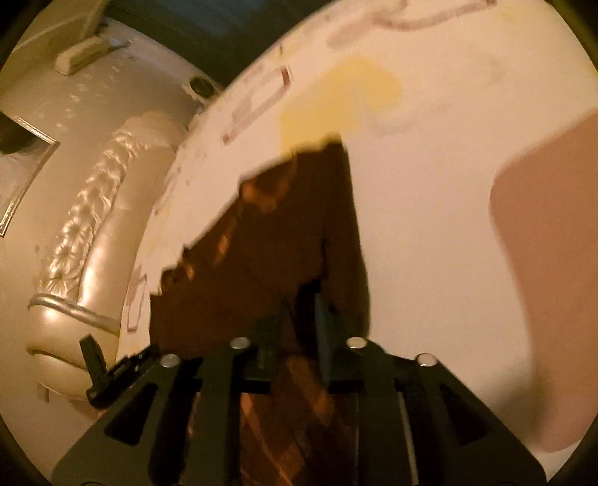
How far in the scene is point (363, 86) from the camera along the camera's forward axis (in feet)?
0.71

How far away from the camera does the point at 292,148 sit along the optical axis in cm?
26.5

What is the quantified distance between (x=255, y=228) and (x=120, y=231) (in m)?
1.15

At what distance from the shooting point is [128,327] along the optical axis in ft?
2.13

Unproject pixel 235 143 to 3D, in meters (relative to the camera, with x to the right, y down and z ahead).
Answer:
(-0.134, -0.208, 0.444)

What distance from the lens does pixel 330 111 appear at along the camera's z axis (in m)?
0.24

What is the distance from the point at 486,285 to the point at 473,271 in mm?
11

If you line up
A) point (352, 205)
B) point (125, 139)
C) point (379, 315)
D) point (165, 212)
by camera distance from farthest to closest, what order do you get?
1. point (125, 139)
2. point (165, 212)
3. point (352, 205)
4. point (379, 315)

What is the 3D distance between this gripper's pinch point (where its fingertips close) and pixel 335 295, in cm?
2.3

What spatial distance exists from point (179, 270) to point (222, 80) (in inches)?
113.23

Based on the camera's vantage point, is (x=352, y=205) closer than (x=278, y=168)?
Yes

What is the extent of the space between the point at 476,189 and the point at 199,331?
0.931 ft

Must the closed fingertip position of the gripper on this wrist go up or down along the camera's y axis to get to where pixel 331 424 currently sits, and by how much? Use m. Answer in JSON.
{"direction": "down", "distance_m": 0.069}

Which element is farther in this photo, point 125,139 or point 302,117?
point 125,139

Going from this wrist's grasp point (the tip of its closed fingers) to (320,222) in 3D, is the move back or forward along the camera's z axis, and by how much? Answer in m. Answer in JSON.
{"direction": "forward", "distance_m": 0.043}

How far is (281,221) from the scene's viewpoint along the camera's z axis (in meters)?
0.20

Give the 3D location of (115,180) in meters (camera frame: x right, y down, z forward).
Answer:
(-1.116, -0.375, 1.038)

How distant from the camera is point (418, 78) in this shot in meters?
0.16

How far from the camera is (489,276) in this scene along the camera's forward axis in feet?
0.28

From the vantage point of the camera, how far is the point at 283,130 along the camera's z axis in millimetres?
307

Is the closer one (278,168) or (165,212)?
(278,168)

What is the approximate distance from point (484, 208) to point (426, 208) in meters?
0.04

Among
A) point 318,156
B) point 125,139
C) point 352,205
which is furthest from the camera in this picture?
point 125,139

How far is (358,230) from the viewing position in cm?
15.5

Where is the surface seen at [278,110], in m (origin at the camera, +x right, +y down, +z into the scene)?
(-0.035, -0.230, 0.357)

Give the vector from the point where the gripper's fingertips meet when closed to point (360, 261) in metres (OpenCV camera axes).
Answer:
(0.039, -0.024, 0.015)

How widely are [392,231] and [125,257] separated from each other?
1.21 metres
